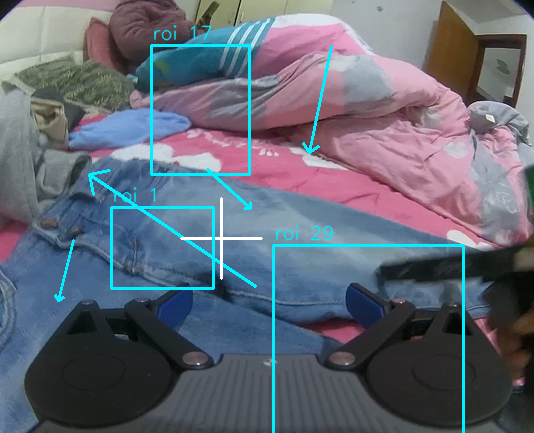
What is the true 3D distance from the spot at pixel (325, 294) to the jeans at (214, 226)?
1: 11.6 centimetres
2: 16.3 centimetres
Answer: 1
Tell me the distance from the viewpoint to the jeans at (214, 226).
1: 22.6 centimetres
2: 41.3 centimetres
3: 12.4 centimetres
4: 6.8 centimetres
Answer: 1
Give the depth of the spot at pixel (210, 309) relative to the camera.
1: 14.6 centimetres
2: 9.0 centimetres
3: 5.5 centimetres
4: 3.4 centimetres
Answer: 1
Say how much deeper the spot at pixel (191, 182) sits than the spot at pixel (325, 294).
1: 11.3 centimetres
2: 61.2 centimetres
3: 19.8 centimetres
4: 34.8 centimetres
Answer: 1
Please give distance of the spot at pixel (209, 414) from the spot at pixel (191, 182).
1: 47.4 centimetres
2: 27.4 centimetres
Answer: 2
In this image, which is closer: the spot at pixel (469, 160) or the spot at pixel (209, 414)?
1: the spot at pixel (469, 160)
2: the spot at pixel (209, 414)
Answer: 2
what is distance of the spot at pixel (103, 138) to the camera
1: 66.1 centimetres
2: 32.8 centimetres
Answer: 2
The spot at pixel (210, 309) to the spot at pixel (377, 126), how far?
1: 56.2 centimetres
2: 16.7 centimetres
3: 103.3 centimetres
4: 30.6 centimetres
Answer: 1
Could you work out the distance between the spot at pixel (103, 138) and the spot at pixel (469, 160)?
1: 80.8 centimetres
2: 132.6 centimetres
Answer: 1
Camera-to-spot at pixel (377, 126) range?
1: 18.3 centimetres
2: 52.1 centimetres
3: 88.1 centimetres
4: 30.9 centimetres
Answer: 2
